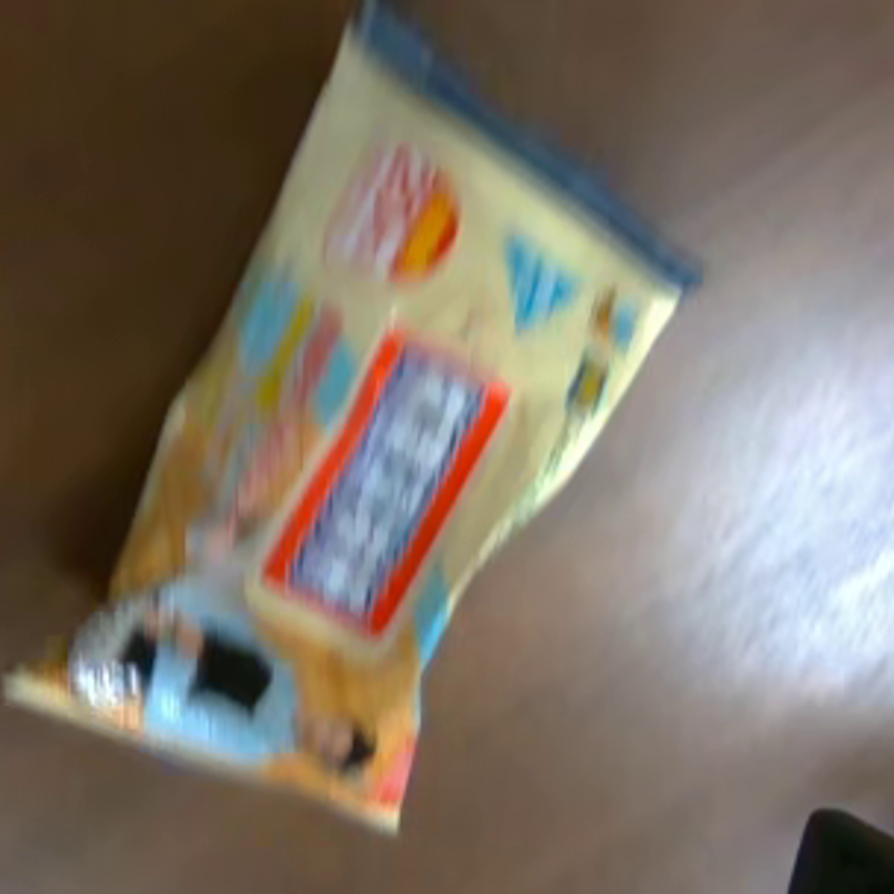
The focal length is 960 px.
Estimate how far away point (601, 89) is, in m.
0.306
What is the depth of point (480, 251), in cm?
27.6
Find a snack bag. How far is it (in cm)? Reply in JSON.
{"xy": [460, 292], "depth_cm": 27.7}
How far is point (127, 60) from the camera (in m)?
0.279
